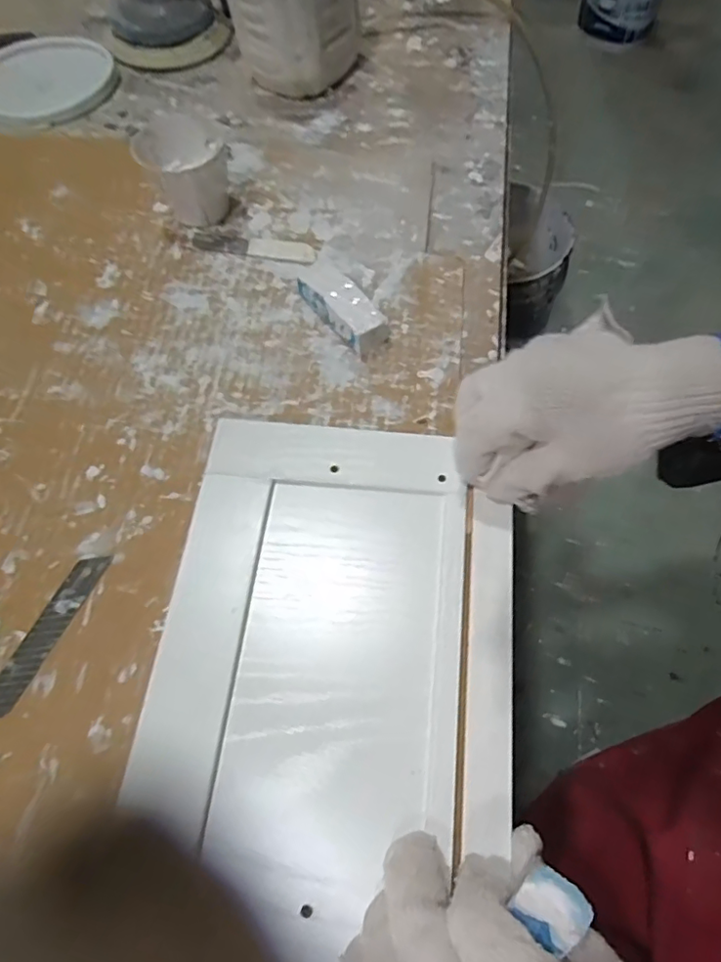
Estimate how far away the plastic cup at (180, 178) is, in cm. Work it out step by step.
Endpoints: (156, 116), (224, 220)
Physical size ≈ 9.2 cm
Size in pixels = √((224 − 156)² + (220 − 116)²) = 124 px
Focal length ≈ 550 px
Distance from the camera = focal length × physical size ÷ size in pixels = 550 × 9.2 ÷ 124 = 40.8 cm
